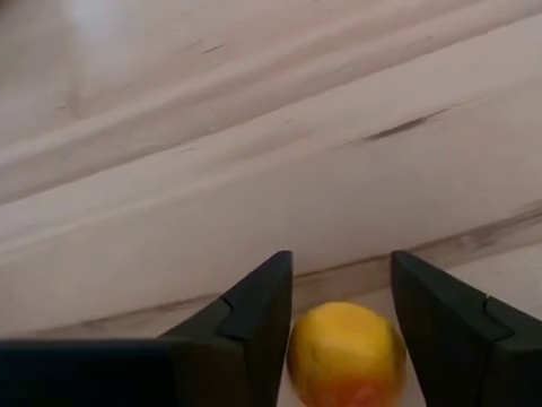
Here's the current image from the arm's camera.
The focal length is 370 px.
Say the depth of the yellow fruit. 8.6 centimeters
